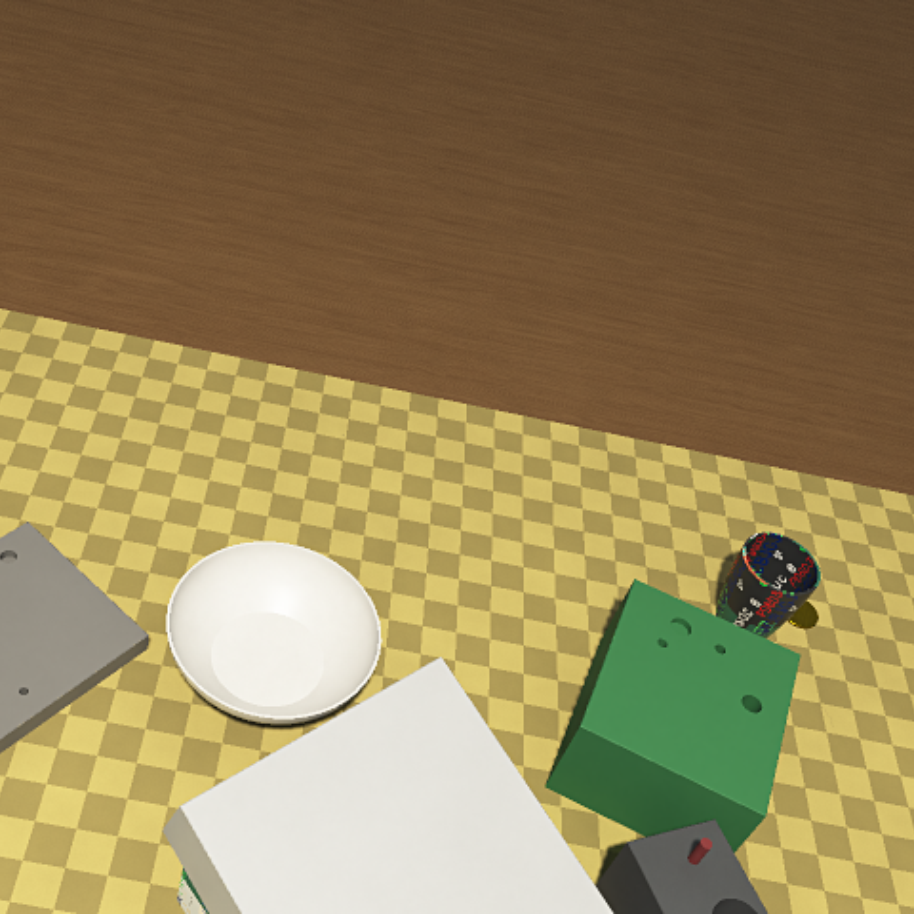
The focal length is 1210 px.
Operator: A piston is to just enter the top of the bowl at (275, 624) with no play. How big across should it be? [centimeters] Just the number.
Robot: 11.1
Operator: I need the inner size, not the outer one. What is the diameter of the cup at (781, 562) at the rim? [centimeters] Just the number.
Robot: 4.4
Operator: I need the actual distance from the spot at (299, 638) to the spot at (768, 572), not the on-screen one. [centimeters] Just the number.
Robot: 29.4
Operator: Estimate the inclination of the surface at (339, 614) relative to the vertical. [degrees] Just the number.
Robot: 45
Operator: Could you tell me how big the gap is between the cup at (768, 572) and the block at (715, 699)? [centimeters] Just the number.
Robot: 4.4
